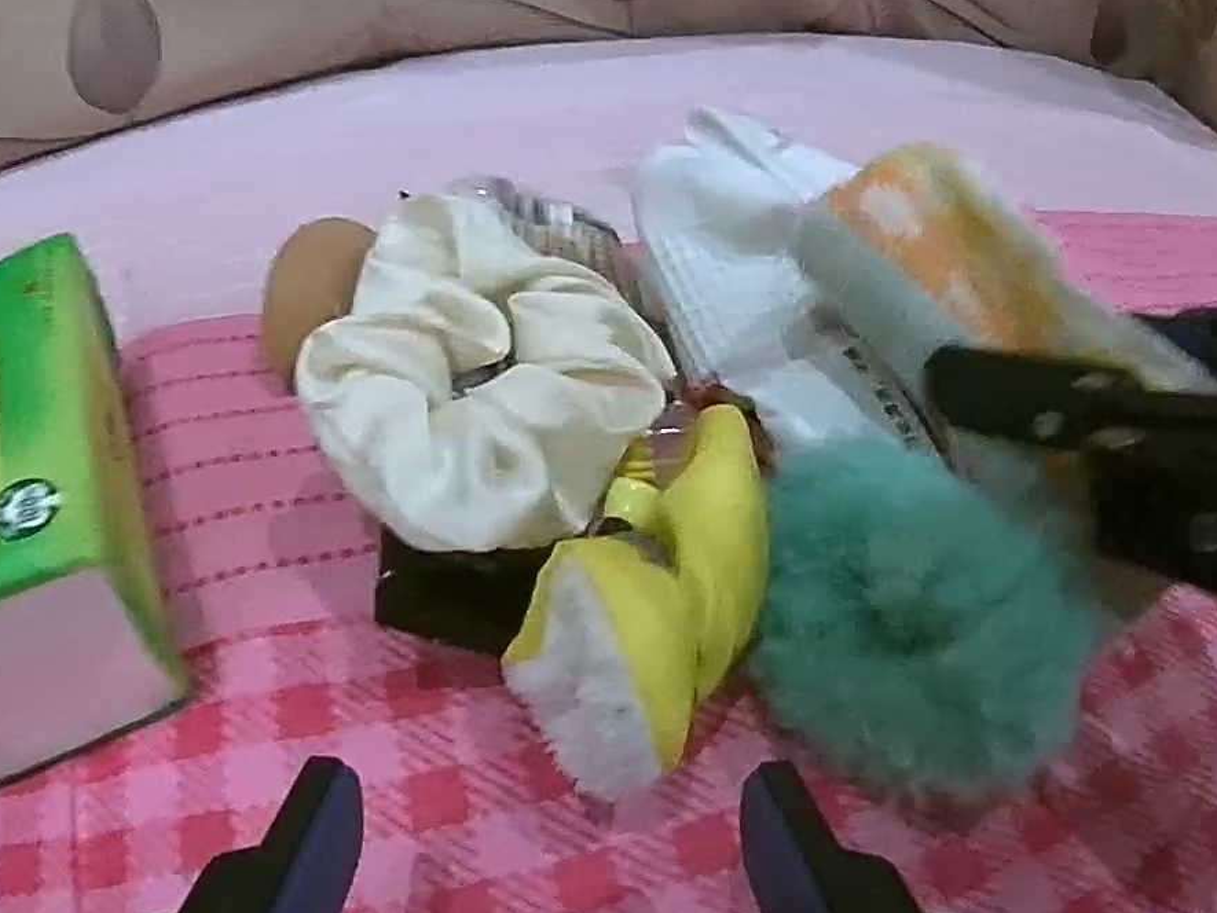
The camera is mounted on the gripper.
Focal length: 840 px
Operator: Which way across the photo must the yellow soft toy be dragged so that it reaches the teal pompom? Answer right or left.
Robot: Right.
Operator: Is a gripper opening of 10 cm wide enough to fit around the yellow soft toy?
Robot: Yep.
